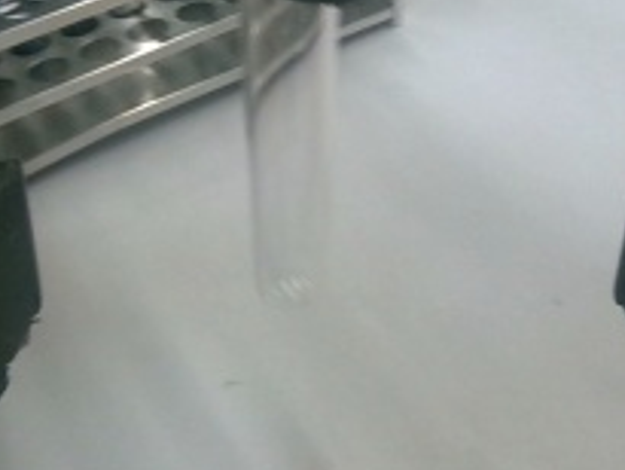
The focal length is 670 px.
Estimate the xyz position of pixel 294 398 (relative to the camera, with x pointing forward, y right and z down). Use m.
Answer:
(0.212, -0.006, 0.051)

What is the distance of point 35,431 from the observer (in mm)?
208

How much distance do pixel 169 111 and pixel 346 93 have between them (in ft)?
0.28

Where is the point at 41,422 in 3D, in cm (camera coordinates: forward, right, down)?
(21.0, -8.7, 6.0)

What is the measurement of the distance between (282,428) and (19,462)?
8.1 centimetres

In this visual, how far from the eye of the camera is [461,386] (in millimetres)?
212

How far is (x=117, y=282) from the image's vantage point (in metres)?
0.25

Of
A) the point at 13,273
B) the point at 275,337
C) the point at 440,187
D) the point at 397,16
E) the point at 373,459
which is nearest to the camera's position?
the point at 13,273

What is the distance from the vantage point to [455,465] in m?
0.20

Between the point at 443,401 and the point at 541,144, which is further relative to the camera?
the point at 541,144

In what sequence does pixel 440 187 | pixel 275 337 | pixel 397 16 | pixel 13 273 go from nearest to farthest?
pixel 13 273, pixel 275 337, pixel 440 187, pixel 397 16

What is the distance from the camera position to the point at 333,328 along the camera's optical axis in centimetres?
22.8

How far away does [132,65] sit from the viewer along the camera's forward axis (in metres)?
0.27

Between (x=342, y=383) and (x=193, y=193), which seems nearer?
(x=342, y=383)

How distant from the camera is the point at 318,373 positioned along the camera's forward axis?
0.712 ft

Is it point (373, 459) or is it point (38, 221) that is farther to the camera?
point (38, 221)

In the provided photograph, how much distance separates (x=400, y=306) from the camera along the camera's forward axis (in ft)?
0.76

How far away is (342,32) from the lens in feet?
1.08

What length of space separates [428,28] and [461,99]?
6.1 centimetres

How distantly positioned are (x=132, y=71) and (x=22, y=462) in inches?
6.20

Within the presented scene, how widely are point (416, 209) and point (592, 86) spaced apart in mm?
114

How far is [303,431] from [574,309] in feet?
0.33

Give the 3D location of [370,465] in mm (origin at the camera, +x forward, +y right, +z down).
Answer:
(197, 16, 66)
